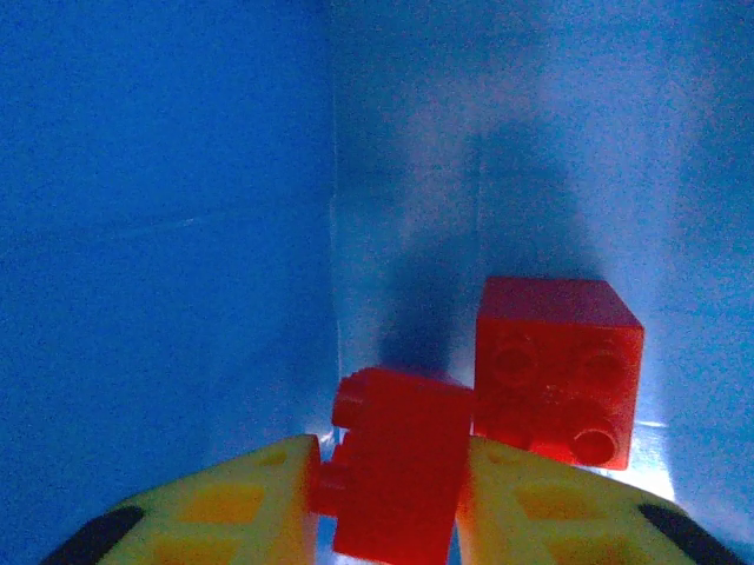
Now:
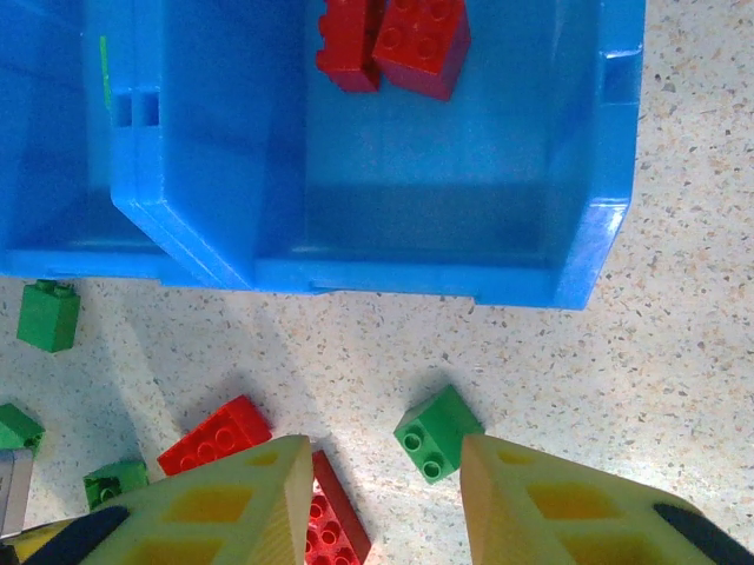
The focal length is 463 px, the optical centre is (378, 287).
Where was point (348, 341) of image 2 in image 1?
out of view
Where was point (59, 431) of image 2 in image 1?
out of view
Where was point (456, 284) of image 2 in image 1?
out of view
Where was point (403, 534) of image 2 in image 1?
out of view
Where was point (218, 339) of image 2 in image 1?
out of view
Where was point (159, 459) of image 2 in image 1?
out of view
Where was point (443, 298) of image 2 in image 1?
out of view
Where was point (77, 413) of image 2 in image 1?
out of view
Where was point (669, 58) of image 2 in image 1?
out of view
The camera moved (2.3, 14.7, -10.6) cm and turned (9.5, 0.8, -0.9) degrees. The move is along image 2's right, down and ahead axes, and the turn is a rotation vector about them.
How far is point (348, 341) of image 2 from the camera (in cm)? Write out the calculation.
Match in image 1: out of view, so can't triangulate
Depth by eye ≈ 26.0 cm
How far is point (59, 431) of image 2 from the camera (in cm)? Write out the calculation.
Match in image 1: out of view, so can't triangulate
Depth by eye ≈ 32.6 cm
